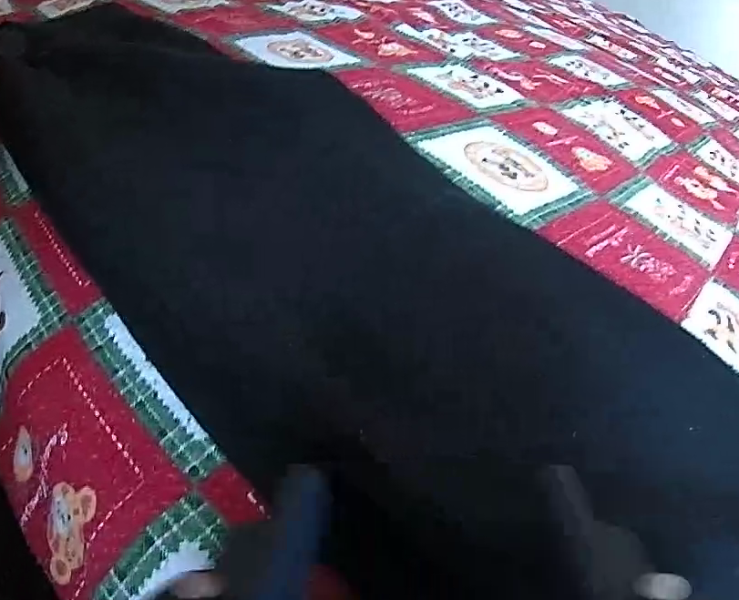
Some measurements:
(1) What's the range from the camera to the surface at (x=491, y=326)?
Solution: about 19.6 cm
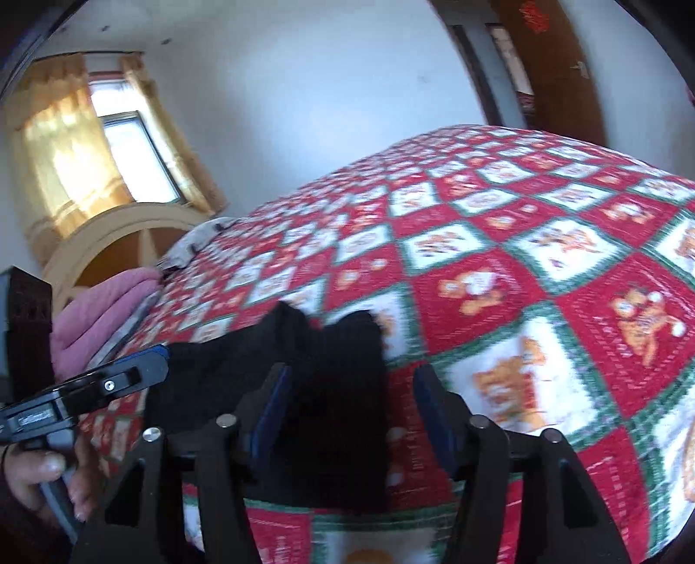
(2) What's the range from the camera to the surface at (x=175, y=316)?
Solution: about 55.4 cm
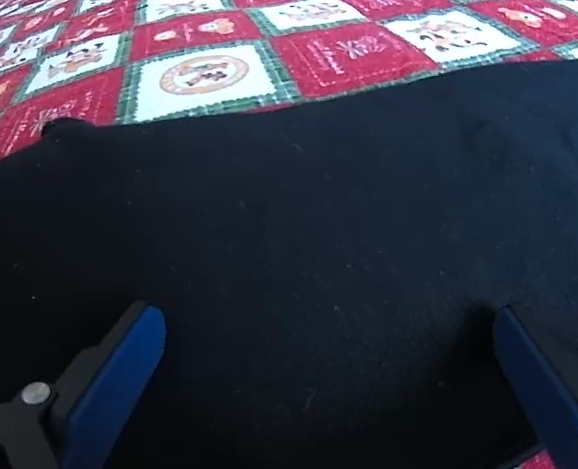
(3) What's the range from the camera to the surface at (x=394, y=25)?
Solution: about 26.7 cm
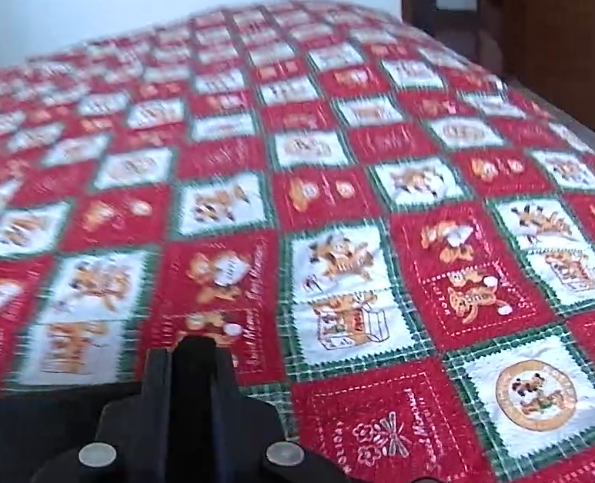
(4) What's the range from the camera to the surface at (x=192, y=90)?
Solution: about 70.9 cm
